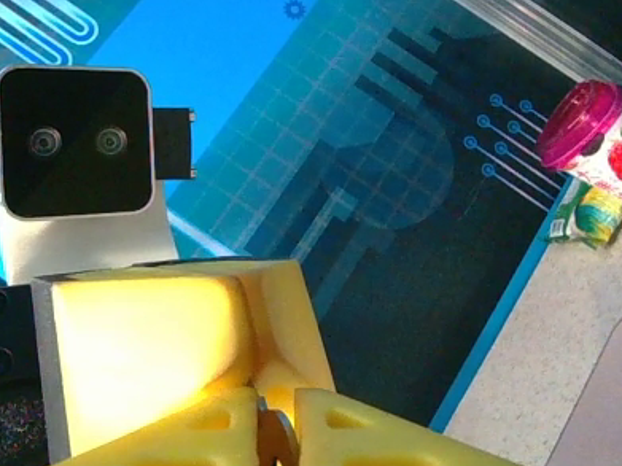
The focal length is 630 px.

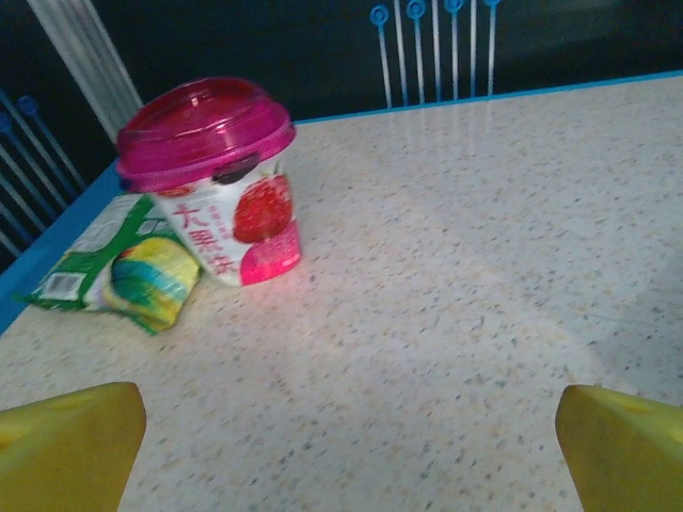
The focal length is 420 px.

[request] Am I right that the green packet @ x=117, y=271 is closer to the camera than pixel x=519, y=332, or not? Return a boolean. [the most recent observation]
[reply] false
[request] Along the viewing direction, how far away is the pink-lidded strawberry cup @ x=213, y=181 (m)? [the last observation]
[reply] 0.214 metres
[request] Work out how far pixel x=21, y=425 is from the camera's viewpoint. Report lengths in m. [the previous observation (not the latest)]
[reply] 0.144 metres
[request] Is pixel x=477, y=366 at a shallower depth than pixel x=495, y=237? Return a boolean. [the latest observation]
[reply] true
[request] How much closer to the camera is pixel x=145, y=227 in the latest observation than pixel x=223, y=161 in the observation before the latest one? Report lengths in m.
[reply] 0.484 metres
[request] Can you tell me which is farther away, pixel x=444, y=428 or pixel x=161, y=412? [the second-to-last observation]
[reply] pixel x=444, y=428
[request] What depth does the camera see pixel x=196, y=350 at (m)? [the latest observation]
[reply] 0.245 metres
